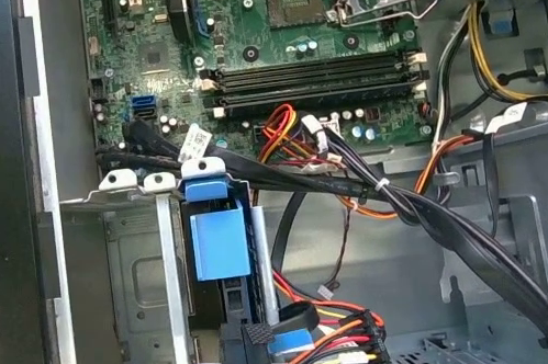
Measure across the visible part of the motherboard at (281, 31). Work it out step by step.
True span ≈ 24.5 cm
Edge pixels: (86, 31), (416, 31)
Span in the image = 416 − 86 = 330 px
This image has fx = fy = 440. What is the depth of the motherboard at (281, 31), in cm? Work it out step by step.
Depth = focal length × true span ÷ span in the image = 440 × 24.5 ÷ 330 = 32.7 cm
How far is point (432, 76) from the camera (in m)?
0.33
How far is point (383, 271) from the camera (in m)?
0.33
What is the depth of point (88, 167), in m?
0.27
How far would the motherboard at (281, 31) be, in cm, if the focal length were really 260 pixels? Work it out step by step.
Depth = focal length × true span ÷ span in the image = 260 × 24.5 ÷ 330 = 19.3 cm
